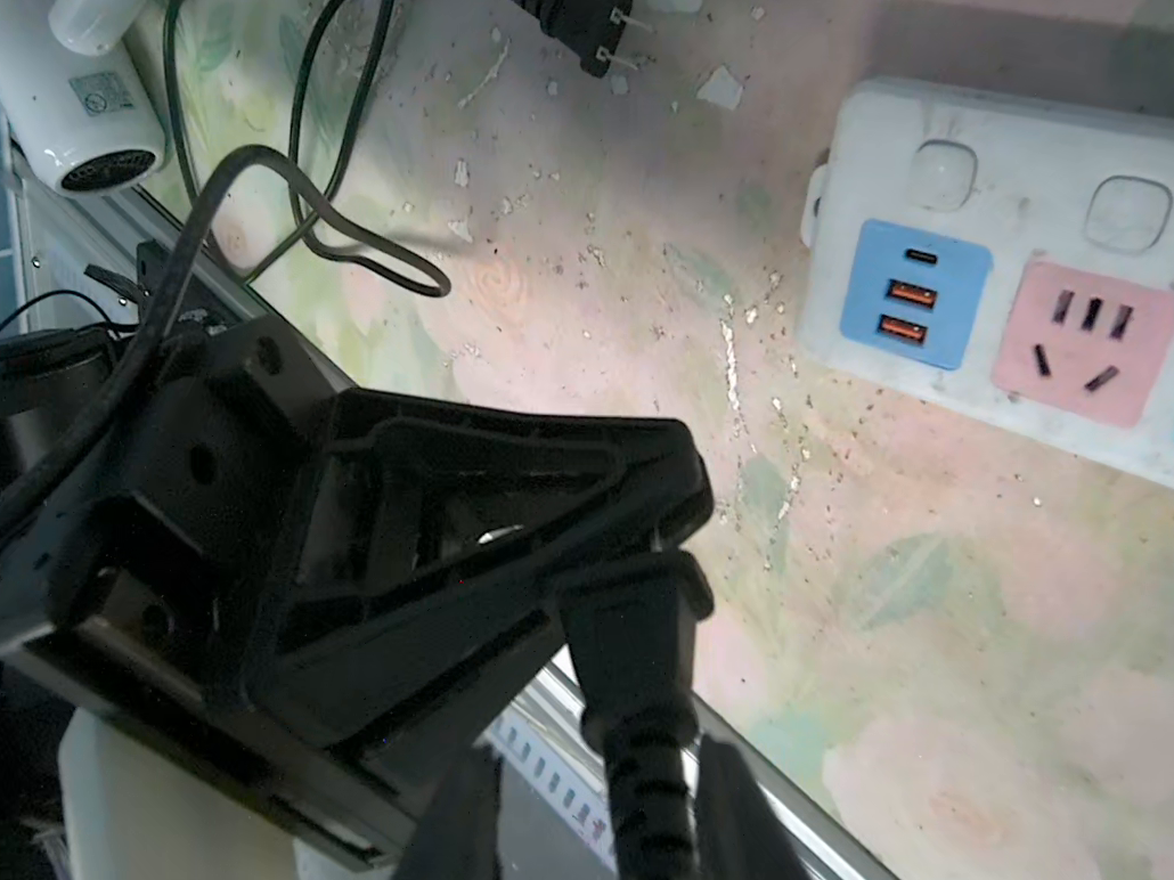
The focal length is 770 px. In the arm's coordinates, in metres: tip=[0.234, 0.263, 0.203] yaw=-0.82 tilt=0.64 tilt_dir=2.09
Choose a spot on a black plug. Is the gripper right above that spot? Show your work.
Black plug: at (636, 636)
Spot straight below the gripper: (663, 671)
Error right in the picture: about -0.006 m
Error up in the picture: about 0.001 m
Picture right, in the arm's axes = (cos(yaw), sin(yaw)) = (cos(-0.82), sin(-0.82)) = (0.682, -0.731)
Picture up, in the arm's axes = (-sin(yaw), cos(yaw)) = (0.731, 0.682)
Move = error right * picture right + error up * picture up = -0.006 * (0.682, -0.731) + 0.001 * (0.731, 0.682) = (-0.003, 0.005) m
Goal = tip + move = (0.234, 0.263) + (-0.003, 0.005) = (0.231, 0.268) m
Length of the move = sqrt((-0.003)^2 + 0.005^2) = 0.006 m
Lined up (within 0.02 m)? 0.006 < 0.02, so yes
